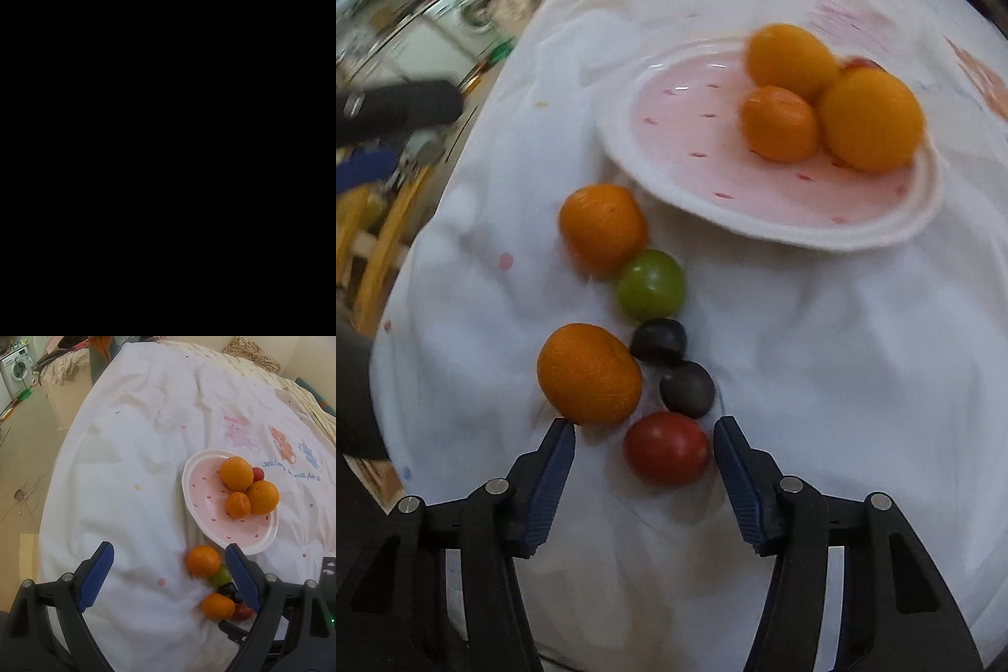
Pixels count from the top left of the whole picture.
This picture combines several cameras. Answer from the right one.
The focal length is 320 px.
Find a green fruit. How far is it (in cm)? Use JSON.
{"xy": [651, 284], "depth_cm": 12.7}
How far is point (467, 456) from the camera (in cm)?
14.4
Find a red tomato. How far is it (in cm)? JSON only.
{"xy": [667, 449], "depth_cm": 10.4}
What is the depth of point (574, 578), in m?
0.114
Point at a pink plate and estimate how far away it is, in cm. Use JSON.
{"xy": [761, 201], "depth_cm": 13.5}
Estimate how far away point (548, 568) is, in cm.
11.8
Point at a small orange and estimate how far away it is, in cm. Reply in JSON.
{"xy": [589, 373], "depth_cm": 11.2}
